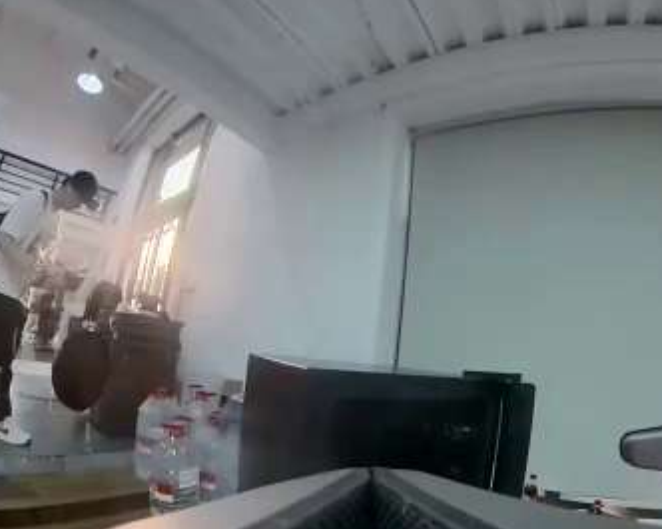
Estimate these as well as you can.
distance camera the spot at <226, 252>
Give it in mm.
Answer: 2897
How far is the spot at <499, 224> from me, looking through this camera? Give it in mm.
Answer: 1647
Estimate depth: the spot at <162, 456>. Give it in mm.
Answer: 1314
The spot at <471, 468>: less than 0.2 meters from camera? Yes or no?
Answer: No
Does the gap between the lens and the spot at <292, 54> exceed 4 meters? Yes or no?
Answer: No
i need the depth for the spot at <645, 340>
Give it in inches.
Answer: 38.6
